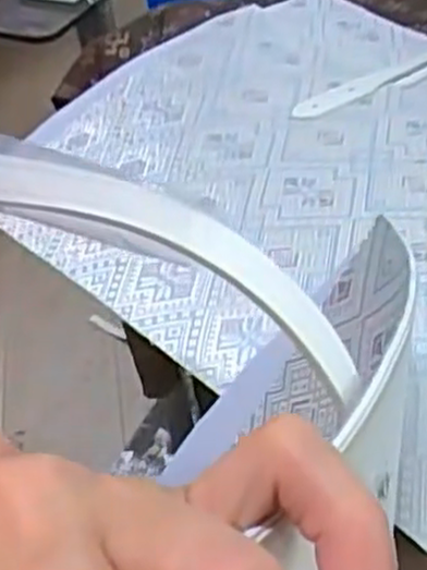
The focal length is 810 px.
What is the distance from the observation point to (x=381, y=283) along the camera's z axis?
30.6 centimetres

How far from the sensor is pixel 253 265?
0.201 metres

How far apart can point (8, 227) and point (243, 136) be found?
6.38 inches

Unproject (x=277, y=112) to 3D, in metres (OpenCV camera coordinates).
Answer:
(0.044, -0.111, 0.566)

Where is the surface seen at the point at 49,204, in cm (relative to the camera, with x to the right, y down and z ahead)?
(-4.2, -2.0, 22.7)

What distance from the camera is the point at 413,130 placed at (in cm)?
53.6

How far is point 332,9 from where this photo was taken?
682 mm

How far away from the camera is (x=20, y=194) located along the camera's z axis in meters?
0.235

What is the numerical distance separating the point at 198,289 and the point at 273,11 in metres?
0.336

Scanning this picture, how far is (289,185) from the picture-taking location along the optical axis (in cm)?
49.7

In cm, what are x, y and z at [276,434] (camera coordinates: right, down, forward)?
(1.2, 2.8, 15.1)

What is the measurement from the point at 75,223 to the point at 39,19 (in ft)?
2.147

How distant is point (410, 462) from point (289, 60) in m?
0.380

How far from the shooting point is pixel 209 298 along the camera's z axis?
1.401 ft

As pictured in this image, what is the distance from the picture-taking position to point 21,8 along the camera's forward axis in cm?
85.6

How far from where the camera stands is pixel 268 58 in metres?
0.630
